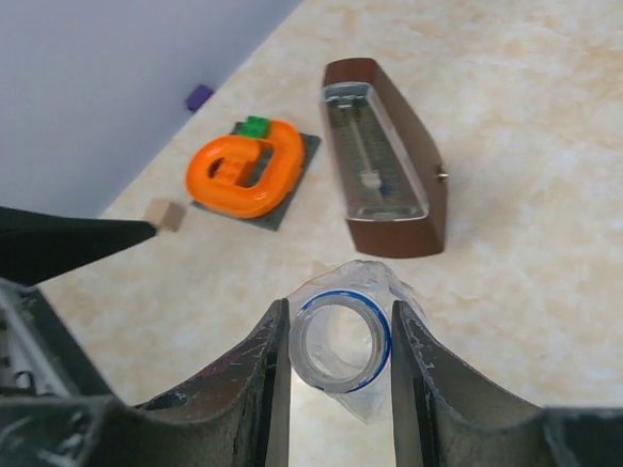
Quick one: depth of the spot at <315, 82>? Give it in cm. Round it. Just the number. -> 61
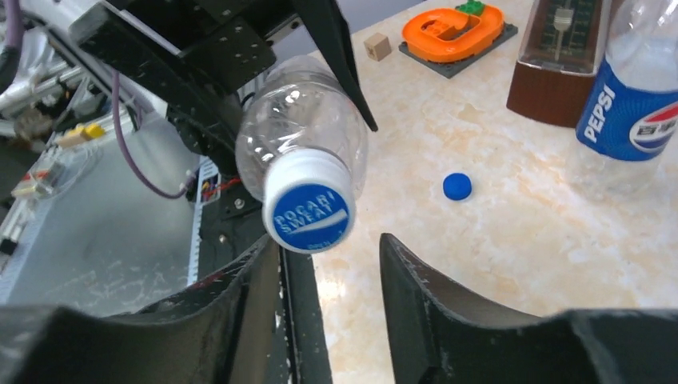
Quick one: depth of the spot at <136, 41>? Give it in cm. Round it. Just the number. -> 15
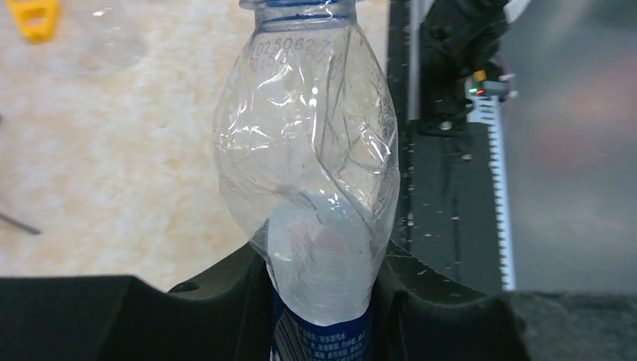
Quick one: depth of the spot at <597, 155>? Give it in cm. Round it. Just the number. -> 46
